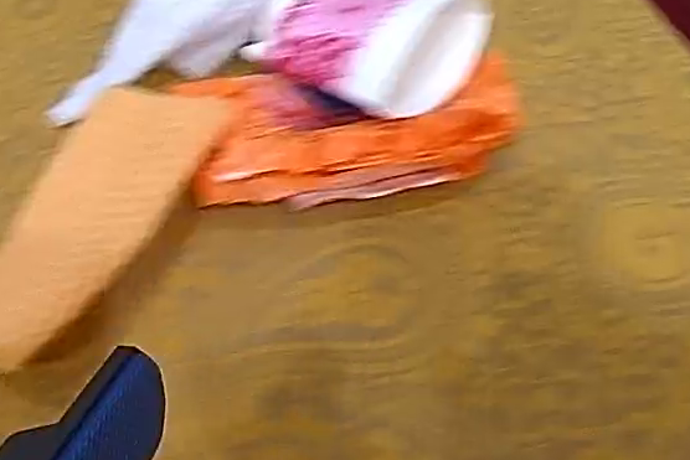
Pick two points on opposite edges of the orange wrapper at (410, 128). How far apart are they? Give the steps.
True span ≈ 13.0 cm
Edge pixels: (214, 147), (523, 118)
Apparent span = √((523 - 214)² + (147 - 118)²) = 310 px
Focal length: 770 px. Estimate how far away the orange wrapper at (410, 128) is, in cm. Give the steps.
Depth = focal length × true span / apparent span = 770 × 13.0 / 310 = 32.3 cm
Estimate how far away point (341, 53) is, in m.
0.311
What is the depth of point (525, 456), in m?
0.240
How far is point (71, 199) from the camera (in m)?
0.258
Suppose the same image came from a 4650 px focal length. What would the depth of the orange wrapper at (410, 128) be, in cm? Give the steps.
Depth = focal length × true span / apparent span = 4650 × 13.0 / 310 = 195.0 cm
